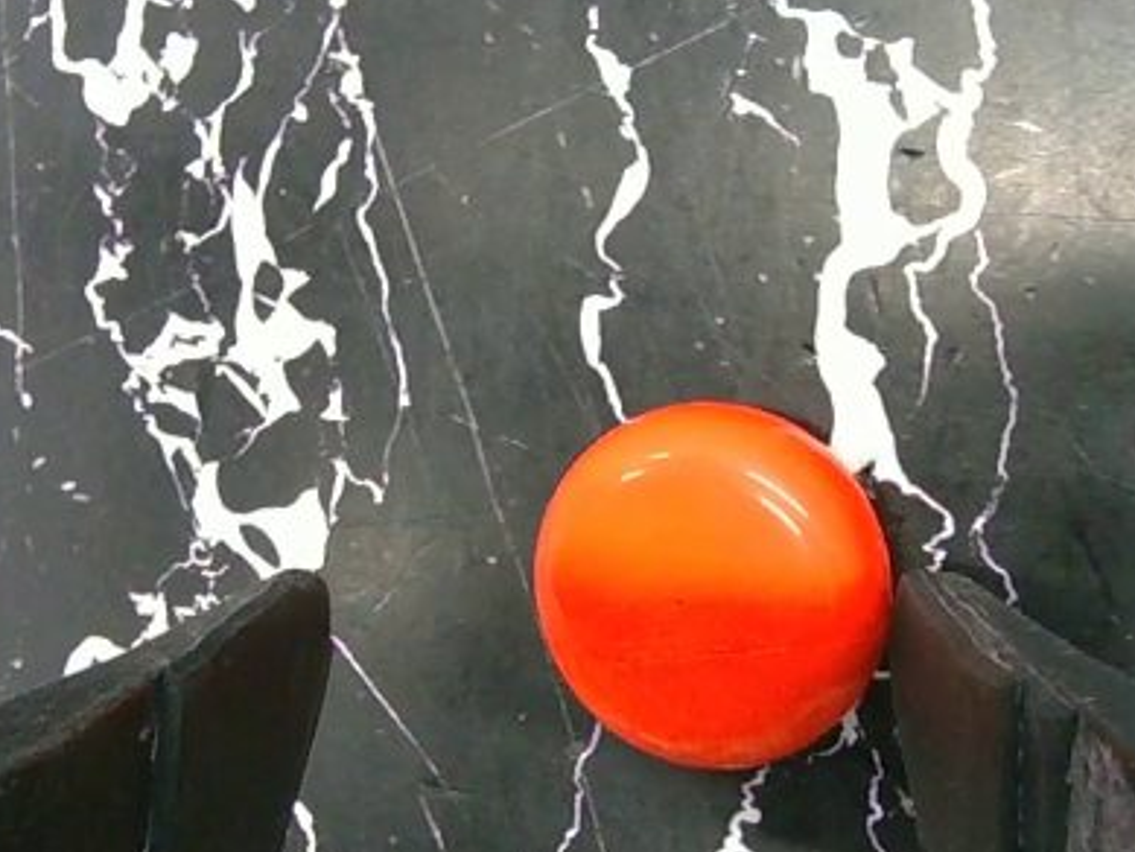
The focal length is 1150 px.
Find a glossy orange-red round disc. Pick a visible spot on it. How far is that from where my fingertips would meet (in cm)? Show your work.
Where the fingertips would meet: at (607, 592), depth ≈ 14.9 cm
Glossy orange-red round disc: at (716, 585), depth ≈ 14.3 cm
Ahead = object depth - fingertip depth = 14.3 - 14.9 = -0.6 cm
Right of the fingertips ≈ 1.4 cm
Down from the fingertips ≈ -0.2 cm
Total distance = √(ahead² + right² + down²) = √((-0.6)² + 1.4² + (-0.2)²) = 1.5 cm
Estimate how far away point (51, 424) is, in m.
0.208
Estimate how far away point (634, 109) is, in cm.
16.4
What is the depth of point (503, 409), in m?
0.177
